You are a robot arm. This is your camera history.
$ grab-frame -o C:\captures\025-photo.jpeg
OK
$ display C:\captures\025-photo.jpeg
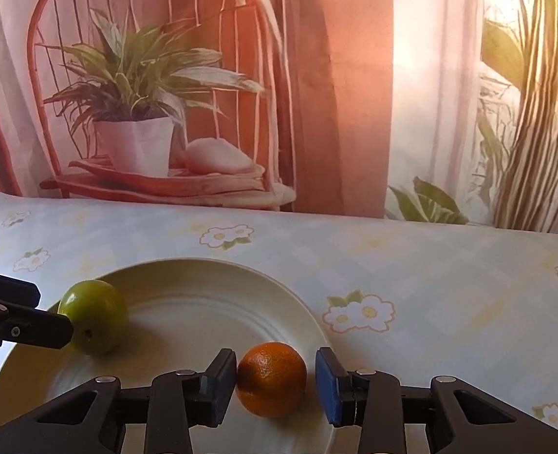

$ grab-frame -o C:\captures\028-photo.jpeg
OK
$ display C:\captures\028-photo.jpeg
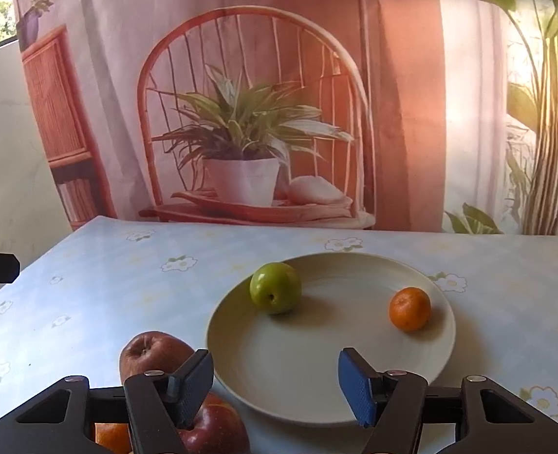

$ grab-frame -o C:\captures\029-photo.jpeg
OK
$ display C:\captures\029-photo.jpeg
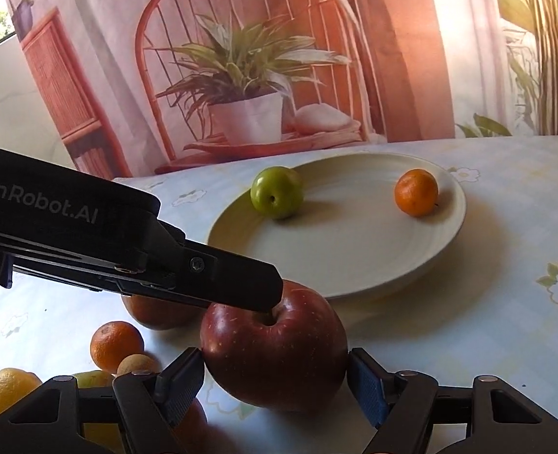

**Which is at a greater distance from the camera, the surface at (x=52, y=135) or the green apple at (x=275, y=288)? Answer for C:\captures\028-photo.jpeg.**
It would be the surface at (x=52, y=135).

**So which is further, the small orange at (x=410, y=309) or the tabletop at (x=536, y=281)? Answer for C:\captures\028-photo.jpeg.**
Farther: the tabletop

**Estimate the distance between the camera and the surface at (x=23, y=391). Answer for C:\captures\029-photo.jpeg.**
Around 16.3 cm.

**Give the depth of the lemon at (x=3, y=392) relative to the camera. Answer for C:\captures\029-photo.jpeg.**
15.5 cm.

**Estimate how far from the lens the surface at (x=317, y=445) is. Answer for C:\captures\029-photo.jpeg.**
About 14.3 cm from the camera.

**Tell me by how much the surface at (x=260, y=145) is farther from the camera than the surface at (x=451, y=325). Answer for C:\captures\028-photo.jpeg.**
Depth difference is 32.6 cm.

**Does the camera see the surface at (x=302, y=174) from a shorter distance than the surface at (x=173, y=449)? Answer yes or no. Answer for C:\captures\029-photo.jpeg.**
no

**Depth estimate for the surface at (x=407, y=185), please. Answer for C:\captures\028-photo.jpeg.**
Maybe 53.3 cm.

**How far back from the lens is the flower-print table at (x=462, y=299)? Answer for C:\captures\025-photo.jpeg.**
It's 22.3 cm away.

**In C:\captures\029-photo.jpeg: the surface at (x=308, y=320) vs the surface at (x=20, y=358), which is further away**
That's the surface at (x=20, y=358).

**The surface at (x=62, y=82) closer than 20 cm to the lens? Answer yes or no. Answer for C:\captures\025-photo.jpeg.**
no

